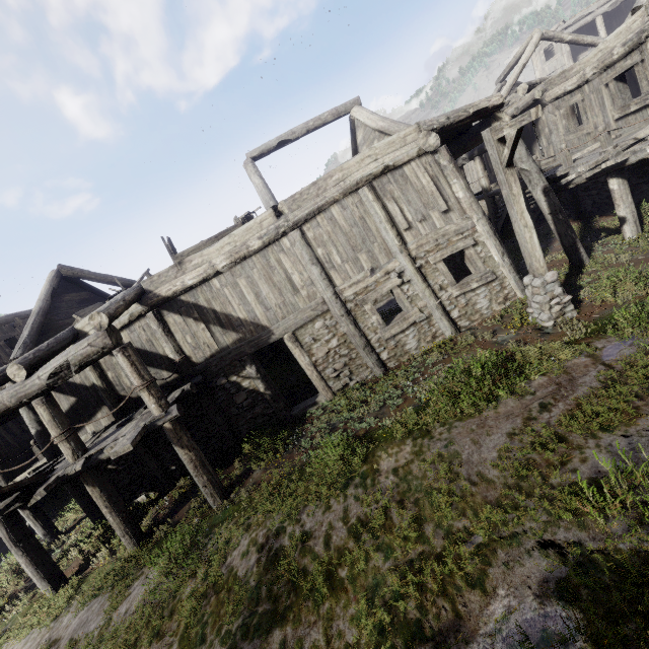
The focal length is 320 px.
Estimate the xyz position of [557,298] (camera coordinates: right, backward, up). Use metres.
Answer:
(5.58, -7.78, 0.62)

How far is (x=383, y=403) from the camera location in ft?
27.8

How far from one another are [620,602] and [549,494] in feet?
4.33

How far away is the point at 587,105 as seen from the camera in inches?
473

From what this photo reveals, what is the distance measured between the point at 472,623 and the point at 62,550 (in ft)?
40.7

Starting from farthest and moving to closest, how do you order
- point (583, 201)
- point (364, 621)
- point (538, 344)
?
point (583, 201) → point (538, 344) → point (364, 621)

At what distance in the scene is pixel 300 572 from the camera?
5051mm

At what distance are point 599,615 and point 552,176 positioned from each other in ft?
41.2

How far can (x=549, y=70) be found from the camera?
2803 cm

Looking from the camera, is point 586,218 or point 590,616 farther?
point 586,218

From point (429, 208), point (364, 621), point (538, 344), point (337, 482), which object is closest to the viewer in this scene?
point (364, 621)

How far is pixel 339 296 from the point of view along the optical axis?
9570 mm

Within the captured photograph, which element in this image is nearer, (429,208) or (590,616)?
(590,616)

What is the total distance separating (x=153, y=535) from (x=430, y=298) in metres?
9.57

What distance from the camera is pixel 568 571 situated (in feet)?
11.5

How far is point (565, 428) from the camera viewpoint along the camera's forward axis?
5.10 meters

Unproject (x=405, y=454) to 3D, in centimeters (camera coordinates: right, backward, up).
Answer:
(154, -620, -249)

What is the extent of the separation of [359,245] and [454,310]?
3495 millimetres

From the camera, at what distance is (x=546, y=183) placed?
9.38 meters

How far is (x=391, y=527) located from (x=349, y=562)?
80 cm

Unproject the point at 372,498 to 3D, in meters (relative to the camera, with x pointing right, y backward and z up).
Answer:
(0.84, -5.63, -3.02)

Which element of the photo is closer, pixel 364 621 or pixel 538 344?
pixel 364 621

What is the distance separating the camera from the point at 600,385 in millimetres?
5461
